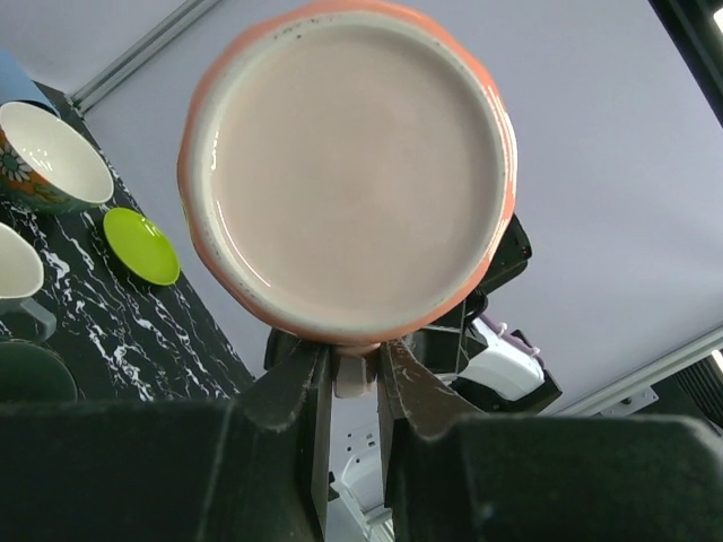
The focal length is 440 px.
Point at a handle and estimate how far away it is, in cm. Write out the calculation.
Pixel: (28, 305)
Endpoints: (30, 298), (48, 336)
Span in pixels = √((48 − 30)² + (336 − 298)²) = 42 px
Physical span ≈ 3.7 cm
Depth = focal length × physical span / span in pixels = 440 × 3.7 / 42 = 38.8 cm
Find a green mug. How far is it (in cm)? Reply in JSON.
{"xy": [34, 373], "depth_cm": 38.0}
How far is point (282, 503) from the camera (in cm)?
6.0
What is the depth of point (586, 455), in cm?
3.2
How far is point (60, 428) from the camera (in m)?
0.032
